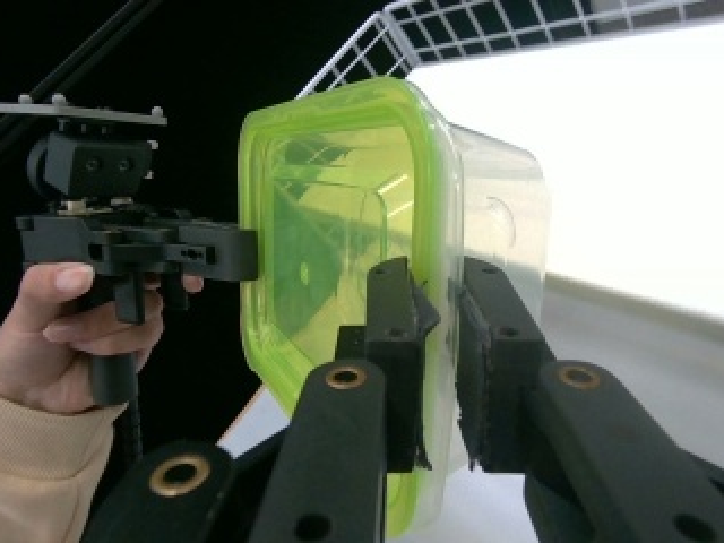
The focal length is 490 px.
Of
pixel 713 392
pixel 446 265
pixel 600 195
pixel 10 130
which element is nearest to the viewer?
pixel 446 265

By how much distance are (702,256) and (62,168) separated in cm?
41.8

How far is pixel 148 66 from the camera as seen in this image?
1113mm

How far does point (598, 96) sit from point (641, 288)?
0.252m

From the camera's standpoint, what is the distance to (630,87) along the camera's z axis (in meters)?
0.492

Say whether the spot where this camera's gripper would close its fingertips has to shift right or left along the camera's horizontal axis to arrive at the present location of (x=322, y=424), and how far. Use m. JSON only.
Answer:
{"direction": "left", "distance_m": 0.020}

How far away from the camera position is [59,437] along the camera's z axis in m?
0.316

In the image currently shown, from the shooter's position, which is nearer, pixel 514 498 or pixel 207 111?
pixel 514 498

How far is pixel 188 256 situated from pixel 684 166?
1.319ft

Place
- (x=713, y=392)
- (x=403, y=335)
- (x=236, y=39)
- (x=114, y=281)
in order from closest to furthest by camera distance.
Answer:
(x=403, y=335) < (x=114, y=281) < (x=713, y=392) < (x=236, y=39)

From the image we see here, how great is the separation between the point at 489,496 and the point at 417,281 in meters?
0.304

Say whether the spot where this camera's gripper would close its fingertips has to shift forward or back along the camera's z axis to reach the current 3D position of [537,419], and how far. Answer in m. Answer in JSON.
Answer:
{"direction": "back", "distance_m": 0.044}

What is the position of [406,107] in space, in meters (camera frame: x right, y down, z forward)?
(0.011, -0.039, 0.117)

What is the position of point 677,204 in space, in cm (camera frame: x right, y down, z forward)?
(26.0, -5.5, 38.8)

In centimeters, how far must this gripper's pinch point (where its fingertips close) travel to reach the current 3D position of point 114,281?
19.8

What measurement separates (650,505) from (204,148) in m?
1.283

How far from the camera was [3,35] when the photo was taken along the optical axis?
98.1 centimetres

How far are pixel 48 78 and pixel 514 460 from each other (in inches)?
48.52

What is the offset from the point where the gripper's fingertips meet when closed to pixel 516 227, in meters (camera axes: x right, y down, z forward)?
(0.036, -0.023, 0.049)

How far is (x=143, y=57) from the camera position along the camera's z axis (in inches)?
43.45

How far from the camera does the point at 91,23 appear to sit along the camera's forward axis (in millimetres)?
1053

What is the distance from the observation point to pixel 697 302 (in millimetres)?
335

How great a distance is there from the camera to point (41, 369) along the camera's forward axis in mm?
290

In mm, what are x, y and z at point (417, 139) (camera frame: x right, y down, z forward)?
(12, -29, 108)

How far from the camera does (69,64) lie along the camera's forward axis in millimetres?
1038

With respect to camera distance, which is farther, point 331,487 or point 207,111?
point 207,111

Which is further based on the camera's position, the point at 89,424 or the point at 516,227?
the point at 89,424
